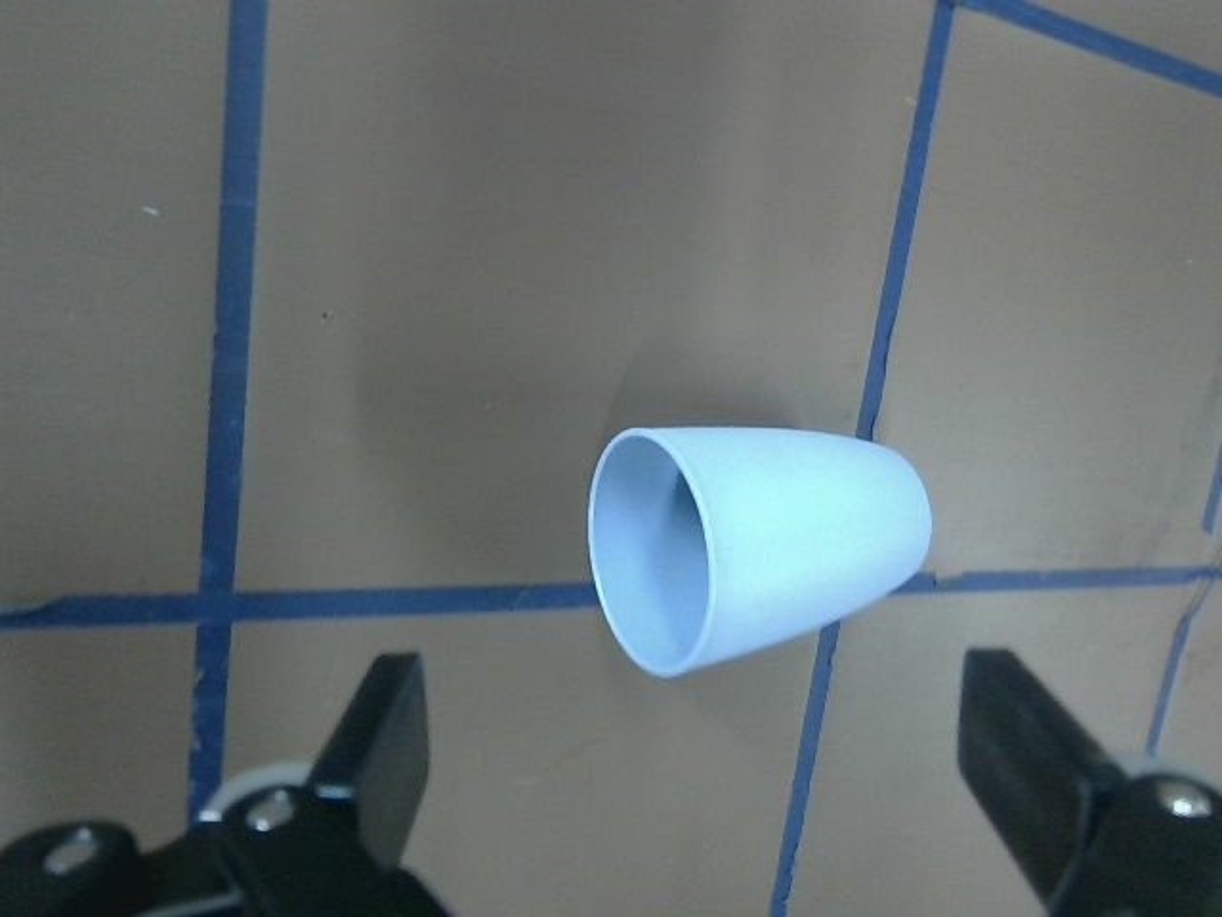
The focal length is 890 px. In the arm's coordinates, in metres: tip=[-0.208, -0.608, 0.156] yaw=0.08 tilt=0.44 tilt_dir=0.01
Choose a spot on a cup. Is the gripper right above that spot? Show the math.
Cup: at (739, 535)
Where the gripper would land: (469, 473)
Gap right in the image ~ 0.060 m
Gap up in the image ~ -0.009 m
Image right, in the arm's axes = (cos(yaw), sin(yaw)) = (cos(0.08), sin(0.08)) = (0.997, 0.080)
Image up, in the arm's axes = (-sin(yaw), cos(yaw)) = (-0.080, 0.997)
Move = gap right * image right + gap up * image up = 0.060 * (0.997, 0.080) + (-0.009) * (-0.080, 0.997) = (0.061, -0.004) m
New position = tip + move = (-0.208, -0.608) + (0.061, -0.004) = (-0.147, -0.612) m
Length of the move = sqrt(0.061**2 + (-0.004)**2) = 0.061 m
Lined up (within 0.02 m)? 0.061 >= 0.02, so no
